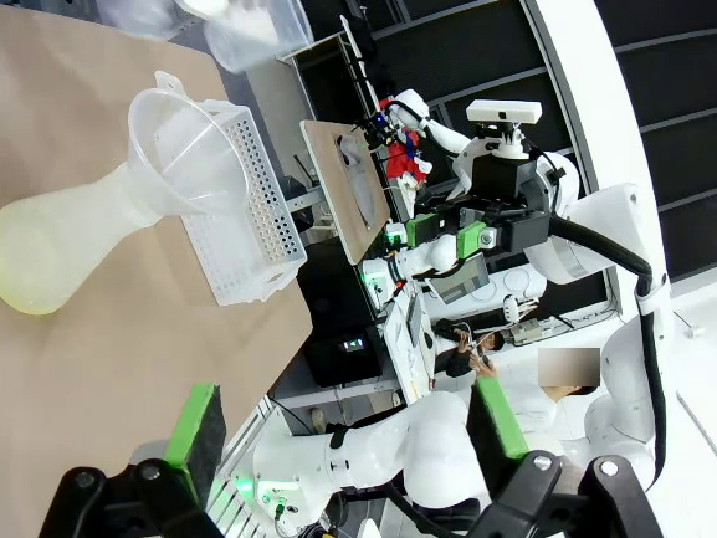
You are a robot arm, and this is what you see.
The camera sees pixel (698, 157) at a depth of 3.75 meters.
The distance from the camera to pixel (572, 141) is 4.24 meters.
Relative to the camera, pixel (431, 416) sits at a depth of 0.72 meters.
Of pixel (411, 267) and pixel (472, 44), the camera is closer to pixel (411, 267).
